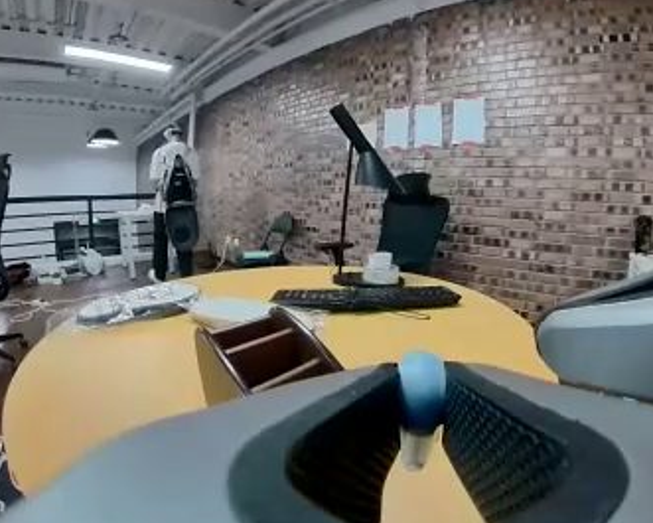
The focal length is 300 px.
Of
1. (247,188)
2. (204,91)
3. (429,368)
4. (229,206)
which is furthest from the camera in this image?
(204,91)

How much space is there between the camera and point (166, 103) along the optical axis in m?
4.92

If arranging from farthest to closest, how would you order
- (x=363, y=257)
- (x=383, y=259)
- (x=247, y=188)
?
(x=247, y=188) > (x=363, y=257) > (x=383, y=259)

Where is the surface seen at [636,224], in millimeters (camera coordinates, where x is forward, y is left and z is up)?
(961, -1520, 148)

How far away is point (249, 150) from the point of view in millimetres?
3545

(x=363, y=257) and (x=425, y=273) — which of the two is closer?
(x=425, y=273)

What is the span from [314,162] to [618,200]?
2.41 metres

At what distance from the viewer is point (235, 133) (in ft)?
12.36

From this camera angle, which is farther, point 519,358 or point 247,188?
point 247,188

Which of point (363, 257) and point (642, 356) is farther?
point (363, 257)

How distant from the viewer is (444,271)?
1.90 meters

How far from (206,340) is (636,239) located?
1778mm

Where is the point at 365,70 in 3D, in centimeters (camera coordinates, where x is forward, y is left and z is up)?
(213.5, -24.6, 155.4)

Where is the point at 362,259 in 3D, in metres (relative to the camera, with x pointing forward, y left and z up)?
(2.442, -0.283, 0.014)

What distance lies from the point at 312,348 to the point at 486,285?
1690mm

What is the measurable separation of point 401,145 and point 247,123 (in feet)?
7.66

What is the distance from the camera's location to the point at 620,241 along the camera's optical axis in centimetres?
106.7

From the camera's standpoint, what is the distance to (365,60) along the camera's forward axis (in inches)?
83.67

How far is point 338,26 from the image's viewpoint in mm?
2300

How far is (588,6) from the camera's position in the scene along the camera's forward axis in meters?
0.88

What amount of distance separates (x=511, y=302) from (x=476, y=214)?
2.000ft

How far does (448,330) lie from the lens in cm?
55.9

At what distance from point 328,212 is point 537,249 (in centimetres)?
176.2
